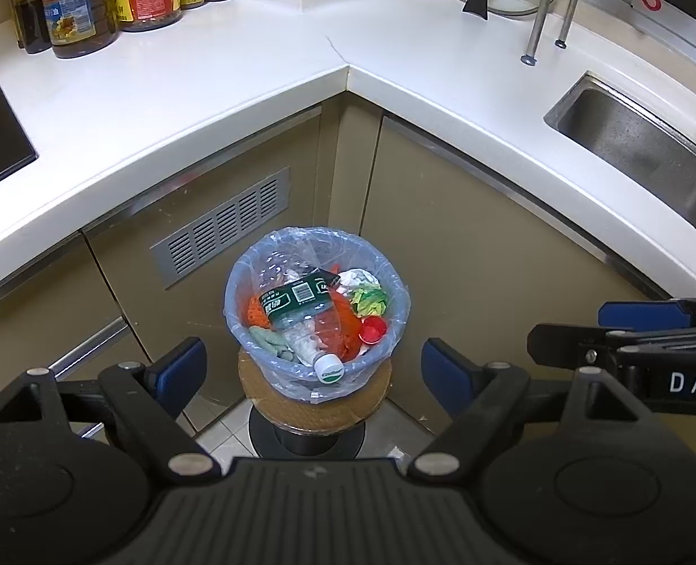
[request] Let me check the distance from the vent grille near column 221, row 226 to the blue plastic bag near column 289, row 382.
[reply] approx. 220 millimetres
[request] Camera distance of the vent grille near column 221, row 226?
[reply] approx. 531 millimetres
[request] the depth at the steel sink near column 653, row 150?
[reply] approx. 639 millimetres
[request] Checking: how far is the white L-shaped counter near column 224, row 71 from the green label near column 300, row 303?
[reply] approx. 312 millimetres
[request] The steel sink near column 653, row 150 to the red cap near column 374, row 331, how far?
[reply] approx. 658 millimetres
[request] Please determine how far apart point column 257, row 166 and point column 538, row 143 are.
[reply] approx. 347 millimetres
